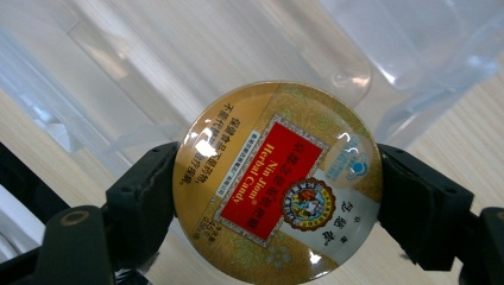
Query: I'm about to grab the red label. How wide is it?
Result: Approximately 0.012 metres.
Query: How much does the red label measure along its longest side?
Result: Best guess, 0.031 metres.
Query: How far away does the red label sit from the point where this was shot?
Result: The camera is 0.072 metres from the red label.
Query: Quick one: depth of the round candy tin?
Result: Roughly 0.072 metres from the viewpoint.
